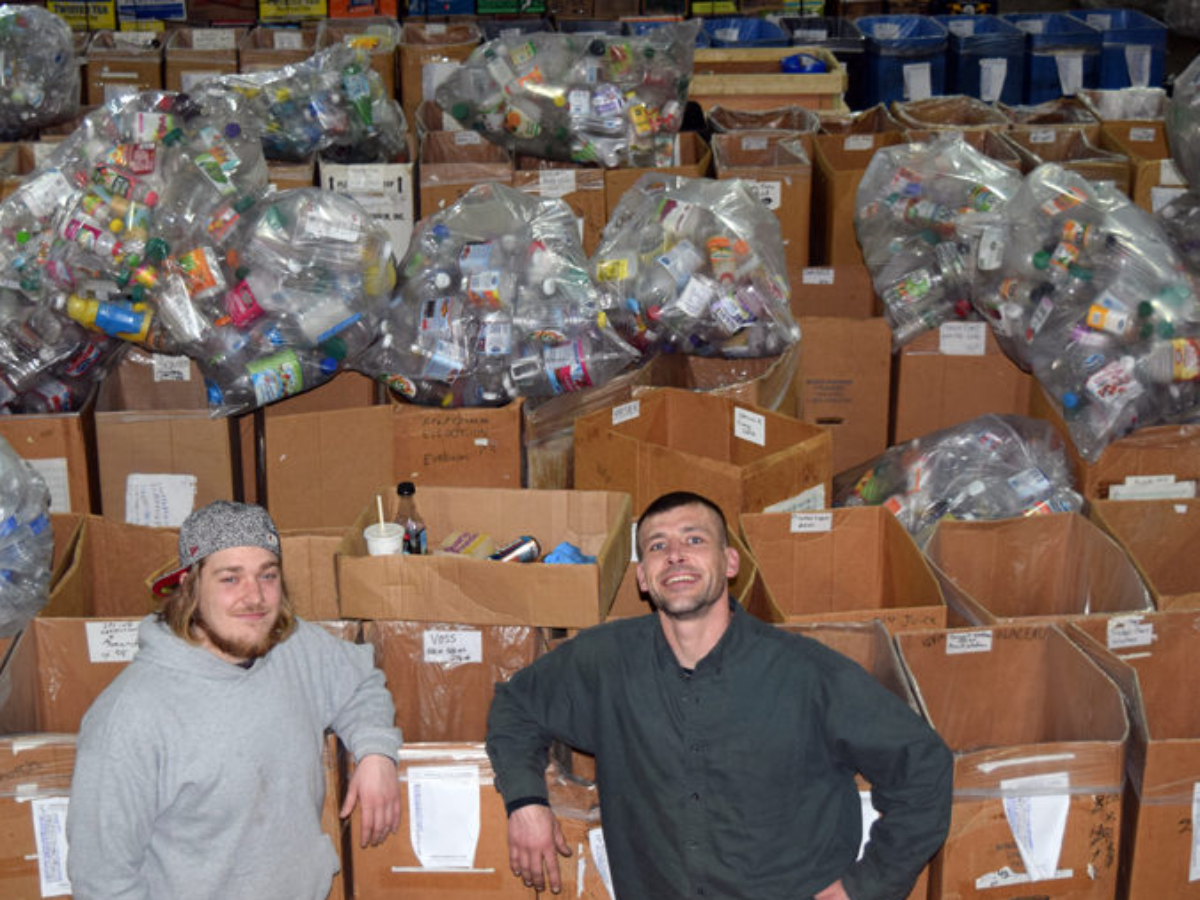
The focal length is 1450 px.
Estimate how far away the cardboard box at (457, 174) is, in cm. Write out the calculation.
Edge pixels: (418, 173), (514, 173)
Real size ≈ 31.4 cm
Size in the image = 514 - 418 = 96 px
Depth = focal length · real size / size in the image = 1450 · 31.4 / 96 = 474.3 cm
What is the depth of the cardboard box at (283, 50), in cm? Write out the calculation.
Edge pixels: (238, 50), (316, 45)
Real size ≈ 34.1 cm
Size in the image = √((316 - 238)² + (50 - 45)²) = 78 px
Depth = focal length · real size / size in the image = 1450 · 34.1 / 78 = 633.9 cm
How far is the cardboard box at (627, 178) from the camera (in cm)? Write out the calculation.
Edge pixels: (604, 193), (709, 149)
Real size ≈ 39.7 cm
Size in the image = √((709 - 604)² + (193 - 149)²) = 114 px
Depth = focal length · real size / size in the image = 1450 · 39.7 / 114 = 505.0 cm
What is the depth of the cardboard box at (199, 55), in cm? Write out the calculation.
Edge pixels: (164, 58), (238, 58)
Real size ≈ 31.1 cm
Size in the image = 238 - 164 = 74 px
Depth = focal length · real size / size in the image = 1450 · 31.1 / 74 = 609.4 cm
